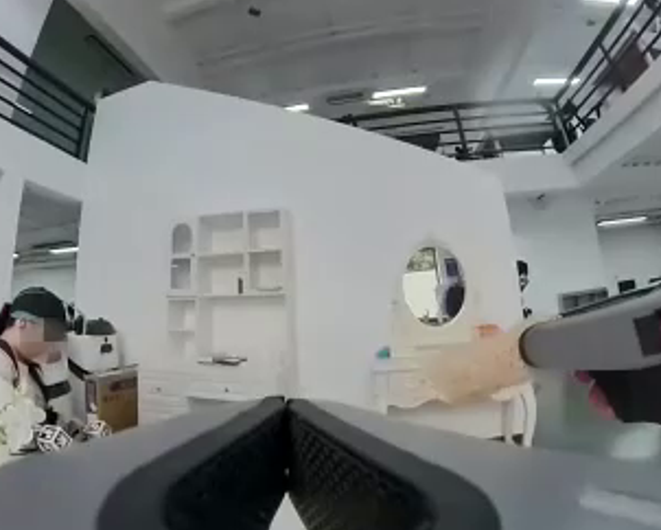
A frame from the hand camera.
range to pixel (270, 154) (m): 2.71
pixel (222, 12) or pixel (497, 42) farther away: pixel (497, 42)
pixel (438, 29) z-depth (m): 5.77
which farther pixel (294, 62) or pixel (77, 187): pixel (294, 62)
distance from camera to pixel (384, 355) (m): 2.40
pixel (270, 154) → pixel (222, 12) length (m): 4.26
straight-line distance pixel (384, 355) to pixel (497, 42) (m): 6.96
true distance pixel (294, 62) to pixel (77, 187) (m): 5.22
